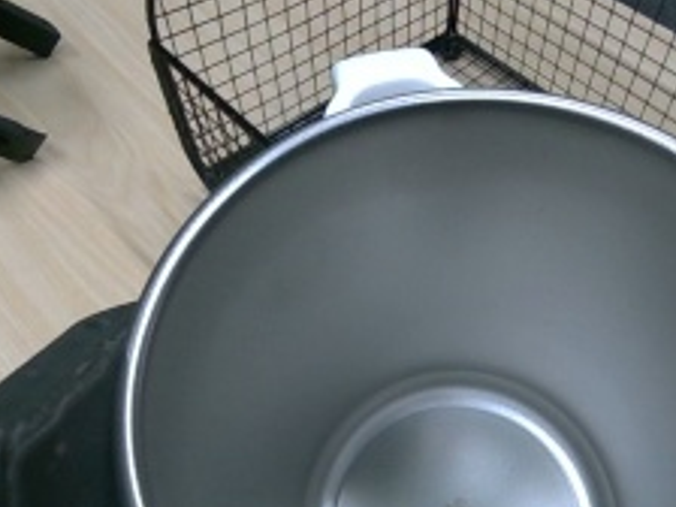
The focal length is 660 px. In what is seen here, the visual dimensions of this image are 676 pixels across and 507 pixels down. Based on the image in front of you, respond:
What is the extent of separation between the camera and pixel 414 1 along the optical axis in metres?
0.480

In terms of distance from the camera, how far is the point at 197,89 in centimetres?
29.7

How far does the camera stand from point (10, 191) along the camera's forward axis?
1.311ft

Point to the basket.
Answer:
[285, 13]

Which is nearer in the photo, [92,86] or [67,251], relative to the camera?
[67,251]

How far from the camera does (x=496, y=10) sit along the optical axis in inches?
18.73

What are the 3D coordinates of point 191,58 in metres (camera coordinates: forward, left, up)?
(0.458, 0.096, 0.130)

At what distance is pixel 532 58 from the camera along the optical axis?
1.448 ft

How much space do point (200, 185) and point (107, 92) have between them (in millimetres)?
107

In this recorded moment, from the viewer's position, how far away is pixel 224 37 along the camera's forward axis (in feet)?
1.432

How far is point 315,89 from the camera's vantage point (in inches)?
17.02

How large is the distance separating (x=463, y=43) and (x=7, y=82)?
0.300 meters

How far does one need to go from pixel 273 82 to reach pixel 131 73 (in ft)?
0.310

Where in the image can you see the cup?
(496,420)

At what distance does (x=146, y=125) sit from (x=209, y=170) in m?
0.069

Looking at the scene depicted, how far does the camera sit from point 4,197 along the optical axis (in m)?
0.397

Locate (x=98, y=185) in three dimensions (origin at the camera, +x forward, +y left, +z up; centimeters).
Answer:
(39.8, 13.7, 3.9)
